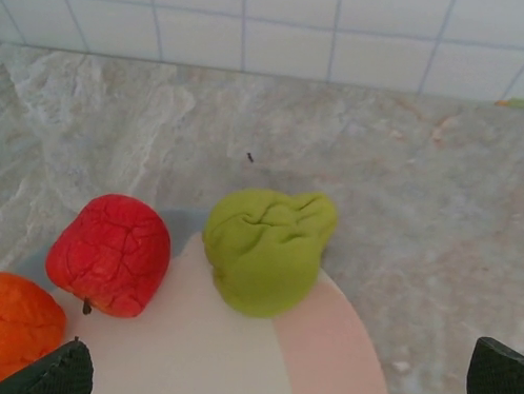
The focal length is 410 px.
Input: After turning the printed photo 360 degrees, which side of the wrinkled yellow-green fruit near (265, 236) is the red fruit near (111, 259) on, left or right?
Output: left
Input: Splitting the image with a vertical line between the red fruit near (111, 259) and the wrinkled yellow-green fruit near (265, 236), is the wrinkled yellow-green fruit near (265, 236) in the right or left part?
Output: right
